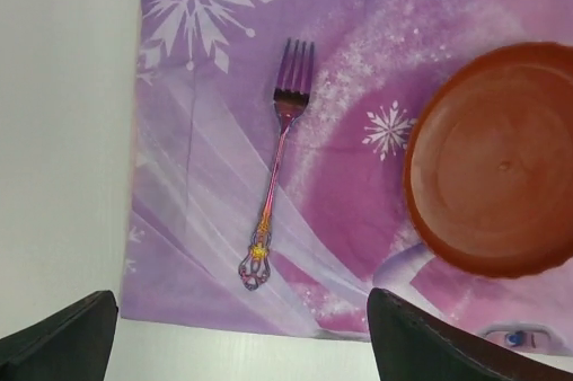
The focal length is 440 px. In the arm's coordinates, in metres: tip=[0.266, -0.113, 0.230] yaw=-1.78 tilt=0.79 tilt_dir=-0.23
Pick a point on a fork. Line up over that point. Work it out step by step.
Fork: at (292, 91)
Spot straight below the gripper: (237, 247)
Offset right in the picture ≈ 0.043 m
Offset up in the picture ≈ 0.122 m
Picture right, in the arm's axes = (cos(yaw), sin(yaw)) = (cos(-1.78), sin(-1.78)) = (-0.208, -0.978)
Picture up, in the arm's axes = (-sin(yaw), cos(yaw)) = (0.978, -0.208)
Move = offset right × picture right + offset up × picture up = 0.043 × (-0.208, -0.978) + 0.122 × (0.978, -0.208) = (0.110, -0.067) m
Goal = tip + move = (0.266, -0.113) + (0.110, -0.067) = (0.376, -0.180) m
Length of the move = √(0.110² + (-0.067)²) = 0.129 m
Already lined up (within 0.02 m)? 0.129 ≥ 0.02, so no
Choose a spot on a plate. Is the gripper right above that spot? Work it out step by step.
Plate: at (497, 165)
Spot straight below the gripper: (237, 247)
Offset right in the picture ≈ 0.204 m
Offset up in the picture ≈ 0.065 m
Picture right, in the arm's axes = (cos(yaw), sin(yaw)) = (cos(-1.78), sin(-1.78)) = (-0.208, -0.978)
Picture up, in the arm's axes = (-sin(yaw), cos(yaw)) = (0.978, -0.208)
Move = offset right × picture right + offset up × picture up = 0.204 × (-0.208, -0.978) + 0.065 × (0.978, -0.208) = (0.021, -0.213) m
Goal = tip + move = (0.266, -0.113) + (0.021, -0.213) = (0.287, -0.326) m
Length of the move = √(0.021² + (-0.213)²) = 0.214 m
Lined up (within 0.02 m)? 0.214 ≥ 0.02, so no
